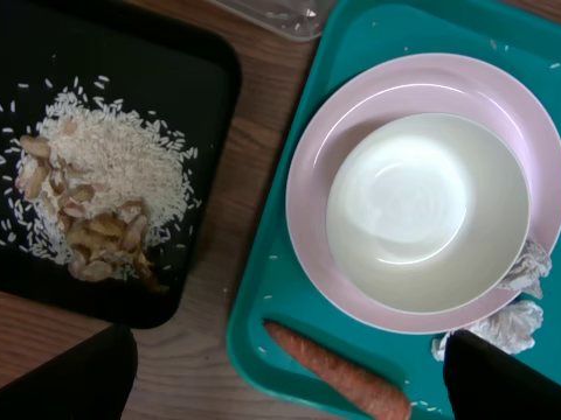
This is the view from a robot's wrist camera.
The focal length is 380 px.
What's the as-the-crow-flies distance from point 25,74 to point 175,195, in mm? A string stretched from point 25,74 to point 175,195 would measure 125 mm.
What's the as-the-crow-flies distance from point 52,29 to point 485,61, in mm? A string stretched from point 52,29 to point 485,61 would measure 285 mm.
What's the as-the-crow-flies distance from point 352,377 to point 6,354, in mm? A string stretched from point 352,377 to point 6,354 would measure 259 mm.
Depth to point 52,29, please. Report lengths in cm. Point 52,29 has a depth from the camera of 24.8 cm.
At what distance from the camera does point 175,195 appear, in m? From the viewpoint of this photo, point 175,195 is 0.264 m away.
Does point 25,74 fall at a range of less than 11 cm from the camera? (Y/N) N
